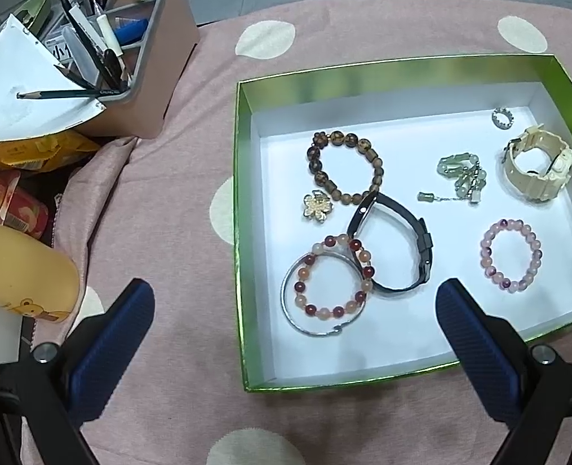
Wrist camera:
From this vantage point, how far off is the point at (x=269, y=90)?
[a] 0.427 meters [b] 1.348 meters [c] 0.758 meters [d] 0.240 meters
d
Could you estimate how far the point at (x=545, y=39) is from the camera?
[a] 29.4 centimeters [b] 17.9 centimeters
a
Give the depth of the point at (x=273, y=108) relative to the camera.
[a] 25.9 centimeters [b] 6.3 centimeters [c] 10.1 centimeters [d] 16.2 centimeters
a
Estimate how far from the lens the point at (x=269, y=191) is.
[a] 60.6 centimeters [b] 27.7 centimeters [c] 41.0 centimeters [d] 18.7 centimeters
b
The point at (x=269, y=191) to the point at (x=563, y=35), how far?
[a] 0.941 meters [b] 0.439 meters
b
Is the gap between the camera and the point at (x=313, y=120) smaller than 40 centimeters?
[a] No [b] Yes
b
